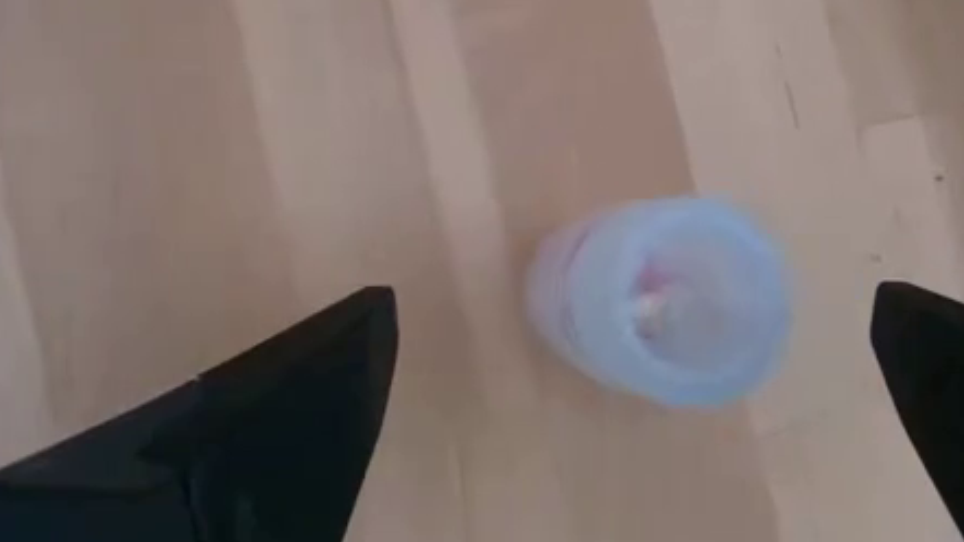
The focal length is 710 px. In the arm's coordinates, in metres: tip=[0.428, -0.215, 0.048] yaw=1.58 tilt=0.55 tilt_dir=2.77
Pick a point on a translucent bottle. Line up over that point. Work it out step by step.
Translucent bottle: pixel (674, 258)
Spot straight below the gripper: (641, 329)
Offset right in the picture ≈ 0.004 m
Offset up in the picture ≈ 0.011 m
Picture right, in the arm's axes = (cos(yaw), sin(yaw)) = (cos(1.58), sin(1.58)) = (-0.009, 1.000)
Picture up, in the arm's axes = (-sin(yaw), cos(yaw)) = (-1.000, -0.009)
Move = offset right * picture right + offset up * picture up = 0.004 * (-0.009, 1.000) + 0.011 * (-1.000, -0.009) = (-0.011, 0.004) m
Goal = tip + move = (0.428, -0.215) + (-0.011, 0.004) = (0.417, -0.211) m
Distance to move = sqrt((-0.011)^2 + 0.004^2) = 0.012 m
Already lined up (within 0.02 m)? 0.012 < 0.02, so yes
